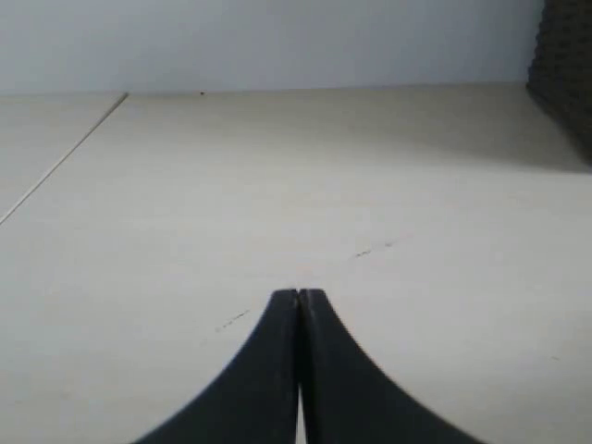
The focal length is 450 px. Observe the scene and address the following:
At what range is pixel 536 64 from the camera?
0.570m

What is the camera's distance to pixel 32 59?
2.206ft

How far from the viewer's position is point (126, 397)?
0.285m

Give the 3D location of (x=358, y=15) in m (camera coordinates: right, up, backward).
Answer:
(0.082, 0.239, -0.588)

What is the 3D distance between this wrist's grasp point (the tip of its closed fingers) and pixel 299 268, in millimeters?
244

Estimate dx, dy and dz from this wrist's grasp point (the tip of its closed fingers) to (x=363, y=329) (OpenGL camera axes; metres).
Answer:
(0.045, -0.056, -0.192)

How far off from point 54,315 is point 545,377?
1.103 feet

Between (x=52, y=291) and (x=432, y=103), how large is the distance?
475mm

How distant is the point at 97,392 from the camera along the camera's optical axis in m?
0.288

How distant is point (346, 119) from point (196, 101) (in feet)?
0.732

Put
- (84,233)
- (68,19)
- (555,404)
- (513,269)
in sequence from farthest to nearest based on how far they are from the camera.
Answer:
(68,19), (84,233), (513,269), (555,404)

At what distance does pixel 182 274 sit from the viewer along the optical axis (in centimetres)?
36.8

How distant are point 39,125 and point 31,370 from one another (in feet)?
1.357

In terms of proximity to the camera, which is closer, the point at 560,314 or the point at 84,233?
the point at 560,314

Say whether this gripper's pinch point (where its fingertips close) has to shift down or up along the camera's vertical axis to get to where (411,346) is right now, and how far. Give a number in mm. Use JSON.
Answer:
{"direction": "down", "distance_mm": 62}

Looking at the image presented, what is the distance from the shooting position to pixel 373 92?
62.8 centimetres

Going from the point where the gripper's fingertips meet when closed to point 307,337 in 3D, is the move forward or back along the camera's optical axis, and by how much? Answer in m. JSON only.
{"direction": "back", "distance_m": 0.028}

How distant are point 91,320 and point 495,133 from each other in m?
0.445

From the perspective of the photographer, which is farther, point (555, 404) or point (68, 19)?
point (68, 19)

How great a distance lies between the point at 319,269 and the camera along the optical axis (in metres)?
0.360

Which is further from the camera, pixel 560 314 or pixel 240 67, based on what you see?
pixel 240 67

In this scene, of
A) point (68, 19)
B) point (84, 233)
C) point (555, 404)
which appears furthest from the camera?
point (68, 19)

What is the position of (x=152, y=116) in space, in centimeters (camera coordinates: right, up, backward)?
(-19.2, 11.5, -61.6)

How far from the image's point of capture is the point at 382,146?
1.671 ft

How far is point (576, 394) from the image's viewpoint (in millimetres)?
264

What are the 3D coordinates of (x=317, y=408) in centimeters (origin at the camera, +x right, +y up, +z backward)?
(0.3, -3.1, -6.8)

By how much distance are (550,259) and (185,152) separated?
0.382 meters
